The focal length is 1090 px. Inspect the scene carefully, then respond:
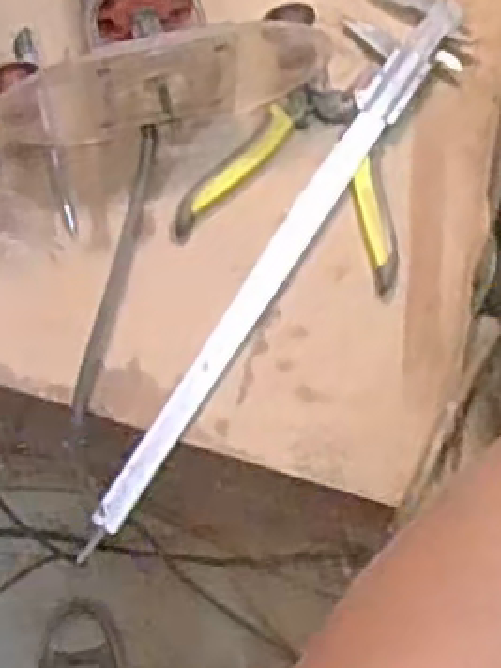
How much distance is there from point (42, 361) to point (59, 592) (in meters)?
0.662

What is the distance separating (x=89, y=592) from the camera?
4.027 ft

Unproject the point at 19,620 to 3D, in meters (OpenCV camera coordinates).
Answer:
(-0.262, 0.324, 1.228)

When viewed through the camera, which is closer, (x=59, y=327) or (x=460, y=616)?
(x=460, y=616)

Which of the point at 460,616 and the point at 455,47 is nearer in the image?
the point at 460,616

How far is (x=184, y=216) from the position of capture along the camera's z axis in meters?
0.660

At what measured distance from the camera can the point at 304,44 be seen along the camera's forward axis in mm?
652

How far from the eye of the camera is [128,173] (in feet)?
2.192

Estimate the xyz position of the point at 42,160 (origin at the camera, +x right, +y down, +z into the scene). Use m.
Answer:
(-0.129, -0.107, 0.665)

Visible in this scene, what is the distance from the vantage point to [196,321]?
2.153ft

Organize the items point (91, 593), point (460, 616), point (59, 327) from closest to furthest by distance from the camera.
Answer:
1. point (460, 616)
2. point (59, 327)
3. point (91, 593)

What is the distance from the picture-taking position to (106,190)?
0.664m

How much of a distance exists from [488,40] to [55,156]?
0.918ft

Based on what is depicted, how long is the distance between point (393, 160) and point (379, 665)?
0.468 meters

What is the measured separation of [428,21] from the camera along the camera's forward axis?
68.8cm

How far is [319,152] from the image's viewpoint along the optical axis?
0.672 m

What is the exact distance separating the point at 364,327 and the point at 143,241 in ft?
0.465

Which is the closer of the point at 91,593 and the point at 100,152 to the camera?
the point at 100,152

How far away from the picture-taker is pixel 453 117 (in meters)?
0.684

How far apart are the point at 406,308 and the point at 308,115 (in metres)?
0.135

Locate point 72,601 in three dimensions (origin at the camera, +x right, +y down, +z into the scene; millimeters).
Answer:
(-201, 302, 1226)

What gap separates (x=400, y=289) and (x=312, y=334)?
59mm

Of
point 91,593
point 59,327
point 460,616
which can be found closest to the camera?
point 460,616
